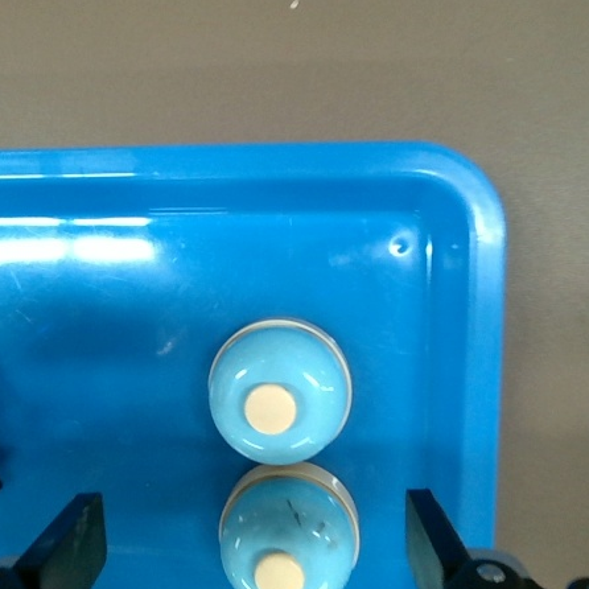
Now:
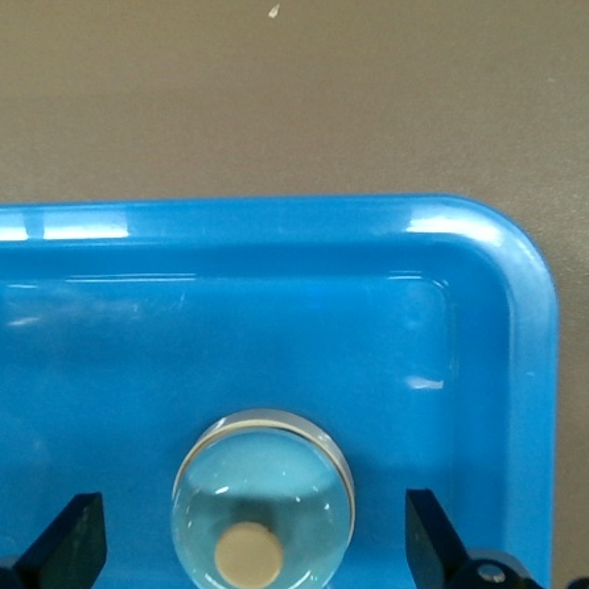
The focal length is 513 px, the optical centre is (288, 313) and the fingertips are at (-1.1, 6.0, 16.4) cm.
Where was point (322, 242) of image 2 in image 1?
[326, 177]
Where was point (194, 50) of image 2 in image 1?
[231, 34]
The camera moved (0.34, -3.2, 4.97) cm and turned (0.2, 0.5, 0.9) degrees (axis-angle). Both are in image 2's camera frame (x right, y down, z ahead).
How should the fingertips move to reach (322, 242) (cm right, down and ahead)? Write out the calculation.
Match in image 1: (326, 177)
Lens distortion: small
Corrected for the turn = (326, 177) rotated by (-0.2, -0.5, -0.9) degrees = (319, 178)
Disparity in y = 178 − 242 = -64 px
Pixels from centre = 178 − 313 = -135 px
Depth = (focal length × move down − pixels from centre × move ahead) ÷ disparity = (513 × (-3.2) − (-135) × 4.97) ÷ (-64) = (-1641.6 − (-670.95)) ÷ (-64) = -970.65 ÷ (-64) = 15.2 cm
Right of the camera = (x − centre x) × depth ÷ focal length = (322 − 288) × 15.2 ÷ 513 = 1.0 cm
Down from the camera = (y − centre y) × depth ÷ focal length = (242 − 313) × 15.2 ÷ 513 = -2.1 cm
From the fingertips = (right, down, depth) − fingertips = (1.0, -2.1, 15.2) − (-1.1, 6.0, 16.4) = (2.1, -8.1, -1.2) cm
Is that point where the fingertips would close? no
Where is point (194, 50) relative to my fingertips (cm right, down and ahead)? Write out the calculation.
Match in image 1: (231, 34)
Lens distortion: small
Corrected for the turn = (231, 34) rotated by (-0.2, -0.5, -0.9) degrees = (222, 37)
Disparity in x = 222 − 194 = 28 px
Pixels from centre = 222 − 288 = -66 px
Depth = (focal length × move right − pixels from centre × move ahead) ÷ disparity = (513 × 0.34 − (-66) × 4.97) ÷ 28 = (174.42 − (-328.02)) ÷ 28 = 502.44 ÷ 28 = 17.9 cm
Right of the camera = (x − centre x) × depth ÷ focal length = (194 − 288) × 17.9 ÷ 513 = -3.3 cm
Down from the camera = (y − centre y) × depth ÷ focal length = (50 − 313) × 17.9 ÷ 513 = -9.2 cm
From the fingertips = (right, down, depth) − fingertips = (-3.3, -9.2, 17.9) − (-1.1, 6.0, 16.4) = (-2.2, -15.2, 1.5) cm
Is that point where the fingertips would close? no
